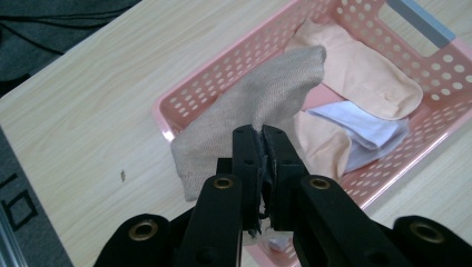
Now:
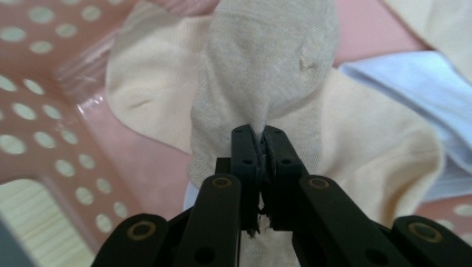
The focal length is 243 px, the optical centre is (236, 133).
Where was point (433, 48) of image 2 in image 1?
[347, 99]
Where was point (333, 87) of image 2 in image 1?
[302, 118]
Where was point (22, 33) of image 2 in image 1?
[184, 108]
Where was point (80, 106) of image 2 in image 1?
[194, 136]
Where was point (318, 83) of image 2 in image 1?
[296, 118]
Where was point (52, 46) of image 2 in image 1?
[188, 112]
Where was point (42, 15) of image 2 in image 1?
[191, 101]
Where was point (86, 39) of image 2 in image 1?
[199, 109]
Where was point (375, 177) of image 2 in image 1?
[327, 155]
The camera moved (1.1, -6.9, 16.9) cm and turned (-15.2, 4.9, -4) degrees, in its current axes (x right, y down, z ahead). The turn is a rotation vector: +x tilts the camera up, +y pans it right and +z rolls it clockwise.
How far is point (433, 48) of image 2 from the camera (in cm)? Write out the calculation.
Same point in image 1: (347, 99)
Lens distortion: small
With the camera's turn undone = (347, 99) rotated by (15.2, -4.9, 4) degrees = (334, 39)
Parallax in x = 334 − 433 = -99 px
Pixels from centre = 334 − 236 = 98 px
Depth = (focal length × move right − pixels from centre × move ahead) / parallax = (243 × 1.1 − 98 × 16.9) / (-99) = (267.3 − 1656.2) / (-99) = -1388.9 / (-99) = 14.0 cm
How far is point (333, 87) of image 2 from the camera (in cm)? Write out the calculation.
Same point in image 1: (302, 118)
Lens distortion: small
With the camera's turn undone = (302, 118) rotated by (15.2, -4.9, 4) degrees = (286, 56)
Parallax in x = 286 − 333 = -47 px
Pixels from centre = 286 − 236 = 50 px
Depth = (focal length × move right − pixels from centre × move ahead) / parallax = (243 × 1.1 − 50 × 16.9) / (-47) = (267.3 − 845) / (-47) = -577.7 / (-47) = 12.3 cm
